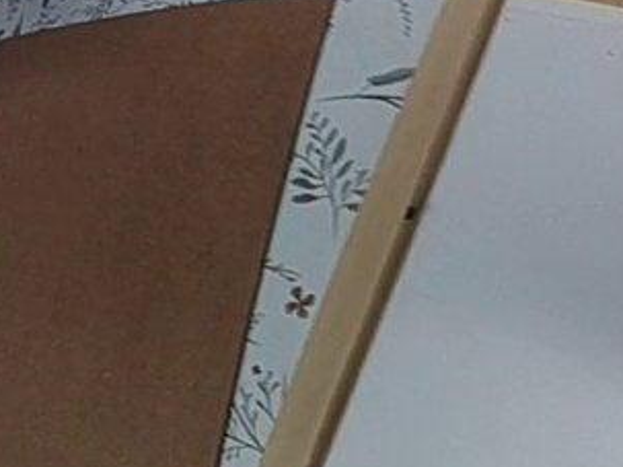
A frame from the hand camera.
Seen from the camera, the surface at (136, 132) lies at a depth of 345 mm.
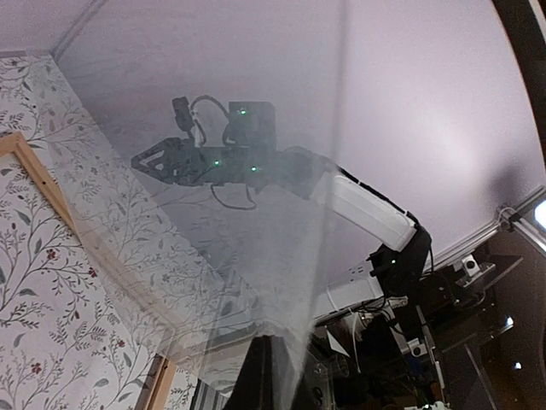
Seen from the camera, the surface at (392, 262) lies at a depth of 439 mm.
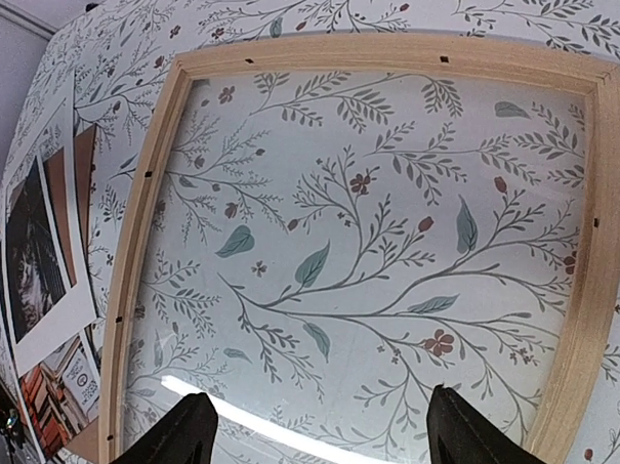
Seen from the camera, the surface at (170, 149) lies at a depth of 287 mm.
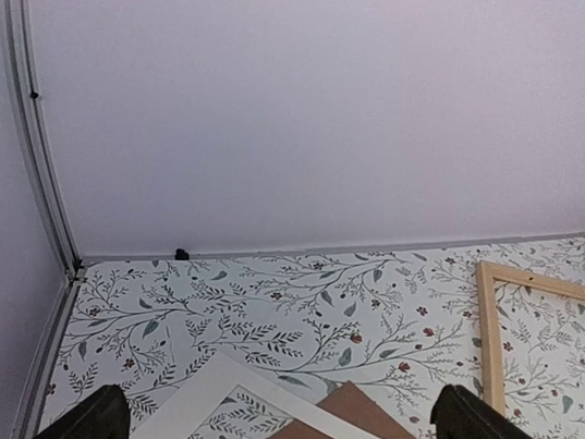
Seen from the camera, the surface at (353, 188) lies at a depth of 571 mm.
